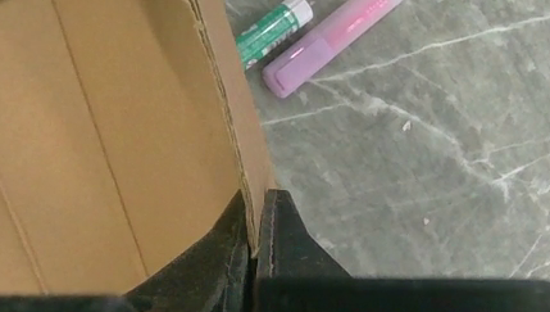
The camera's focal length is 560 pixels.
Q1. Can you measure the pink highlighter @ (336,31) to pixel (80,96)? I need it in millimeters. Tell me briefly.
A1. Around 164 mm, point to point.

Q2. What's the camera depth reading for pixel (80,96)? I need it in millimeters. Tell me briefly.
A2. Maybe 302 mm.

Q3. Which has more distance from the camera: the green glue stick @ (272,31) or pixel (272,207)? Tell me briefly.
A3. The green glue stick @ (272,31) is further.

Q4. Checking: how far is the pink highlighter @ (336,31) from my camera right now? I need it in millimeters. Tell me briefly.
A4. Its depth is about 360 mm.

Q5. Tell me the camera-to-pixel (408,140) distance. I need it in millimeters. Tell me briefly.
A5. It's roughly 409 mm from the lens.

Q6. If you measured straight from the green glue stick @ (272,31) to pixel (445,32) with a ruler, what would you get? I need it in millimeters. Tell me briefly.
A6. They're about 143 mm apart.

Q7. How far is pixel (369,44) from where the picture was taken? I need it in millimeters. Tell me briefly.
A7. Maybe 385 mm.

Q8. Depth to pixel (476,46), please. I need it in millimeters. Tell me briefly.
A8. 415 mm, roughly.

